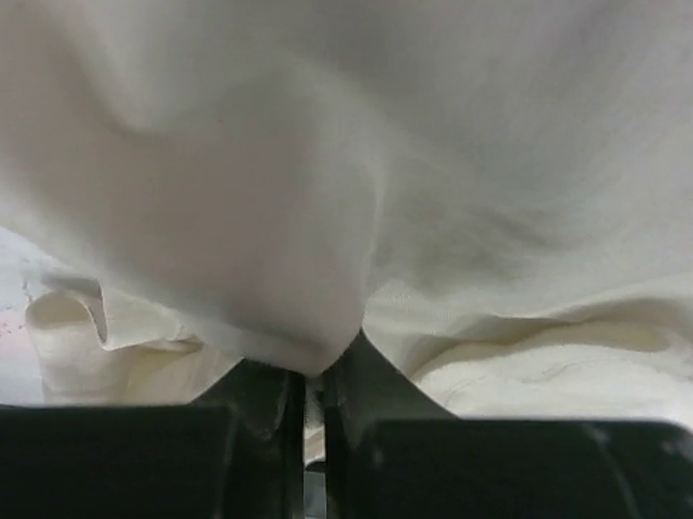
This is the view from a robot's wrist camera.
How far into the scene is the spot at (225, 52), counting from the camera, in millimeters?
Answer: 89 millimeters or so.
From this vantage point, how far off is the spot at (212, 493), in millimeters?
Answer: It's 34 millimeters away.
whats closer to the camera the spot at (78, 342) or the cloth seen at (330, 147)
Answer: The cloth seen at (330, 147) is the nearer one.
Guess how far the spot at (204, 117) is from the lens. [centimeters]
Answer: 10.0 centimeters or so.
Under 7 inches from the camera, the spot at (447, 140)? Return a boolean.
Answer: True
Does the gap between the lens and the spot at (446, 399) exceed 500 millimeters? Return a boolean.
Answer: False
